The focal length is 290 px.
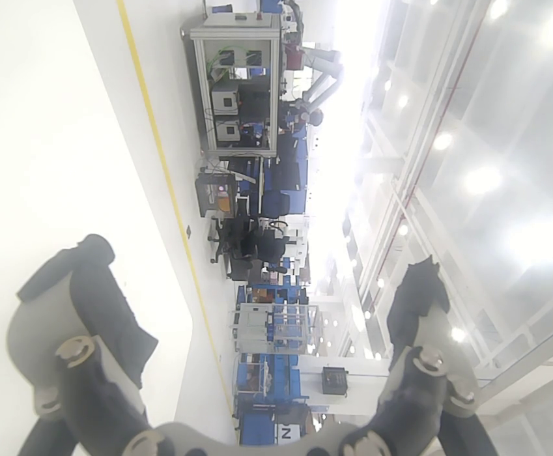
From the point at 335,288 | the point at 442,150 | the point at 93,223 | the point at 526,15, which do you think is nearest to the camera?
the point at 93,223

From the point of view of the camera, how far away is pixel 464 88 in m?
4.949

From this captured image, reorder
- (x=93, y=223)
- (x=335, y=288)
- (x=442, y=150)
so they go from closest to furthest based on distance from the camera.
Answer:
(x=93, y=223)
(x=442, y=150)
(x=335, y=288)

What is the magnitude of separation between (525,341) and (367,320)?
3.548 m

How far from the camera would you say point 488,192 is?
449.7cm

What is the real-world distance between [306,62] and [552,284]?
4.063 meters

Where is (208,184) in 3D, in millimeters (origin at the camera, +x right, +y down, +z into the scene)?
(-779, -464, 3321)

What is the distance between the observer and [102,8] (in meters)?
1.616

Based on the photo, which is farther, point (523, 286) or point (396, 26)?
point (396, 26)

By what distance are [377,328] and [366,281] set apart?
3.969 feet

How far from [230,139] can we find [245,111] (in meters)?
0.336

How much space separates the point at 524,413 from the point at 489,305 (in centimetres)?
181.0

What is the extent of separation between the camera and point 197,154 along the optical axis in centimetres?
338.6

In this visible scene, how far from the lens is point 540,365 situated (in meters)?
3.910

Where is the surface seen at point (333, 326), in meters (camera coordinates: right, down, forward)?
(1.409, 2.533, 7.135)

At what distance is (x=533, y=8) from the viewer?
12.706ft

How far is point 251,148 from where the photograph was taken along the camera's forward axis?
11.092 ft

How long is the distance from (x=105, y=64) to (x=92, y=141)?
5.123ft

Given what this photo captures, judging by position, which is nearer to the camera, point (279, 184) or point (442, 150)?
point (279, 184)

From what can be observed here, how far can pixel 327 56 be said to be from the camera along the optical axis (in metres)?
3.801

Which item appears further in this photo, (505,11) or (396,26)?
(396,26)

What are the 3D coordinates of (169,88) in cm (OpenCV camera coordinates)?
(-91.7, -115.5, 256.5)

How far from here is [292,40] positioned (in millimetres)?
3729
